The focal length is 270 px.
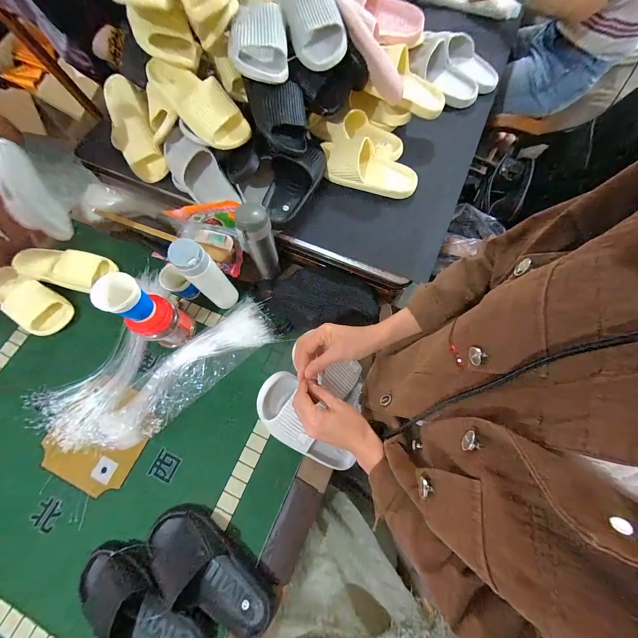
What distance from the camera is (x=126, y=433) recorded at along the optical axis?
567 millimetres

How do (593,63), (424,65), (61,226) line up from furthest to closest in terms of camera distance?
(593,63) → (424,65) → (61,226)

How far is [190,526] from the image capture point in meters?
0.528

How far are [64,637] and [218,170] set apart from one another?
3.243 feet

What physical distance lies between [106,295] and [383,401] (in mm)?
501

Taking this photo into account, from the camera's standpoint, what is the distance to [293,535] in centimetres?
55.3

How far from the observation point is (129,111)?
26.01 inches

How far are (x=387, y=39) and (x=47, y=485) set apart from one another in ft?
4.154

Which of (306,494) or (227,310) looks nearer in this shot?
(306,494)

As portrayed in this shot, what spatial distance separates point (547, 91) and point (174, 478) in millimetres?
1790

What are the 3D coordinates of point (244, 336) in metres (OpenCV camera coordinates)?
(-0.180, 0.041, 0.649)

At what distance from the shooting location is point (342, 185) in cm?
68.6

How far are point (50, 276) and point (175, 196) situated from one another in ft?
1.260

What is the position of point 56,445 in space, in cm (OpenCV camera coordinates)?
(-58.0, 28.0, 59.2)

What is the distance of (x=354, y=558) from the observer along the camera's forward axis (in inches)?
24.94

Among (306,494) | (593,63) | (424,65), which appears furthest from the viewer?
(593,63)

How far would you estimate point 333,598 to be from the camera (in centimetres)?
60.7

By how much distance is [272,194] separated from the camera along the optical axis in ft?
2.089

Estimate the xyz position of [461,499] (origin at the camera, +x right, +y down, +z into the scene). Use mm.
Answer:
(106, 134, 199)

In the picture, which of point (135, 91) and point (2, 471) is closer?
point (2, 471)

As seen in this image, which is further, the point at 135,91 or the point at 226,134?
the point at 135,91

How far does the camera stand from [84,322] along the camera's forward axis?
2.333ft

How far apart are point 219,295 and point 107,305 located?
21.1 centimetres
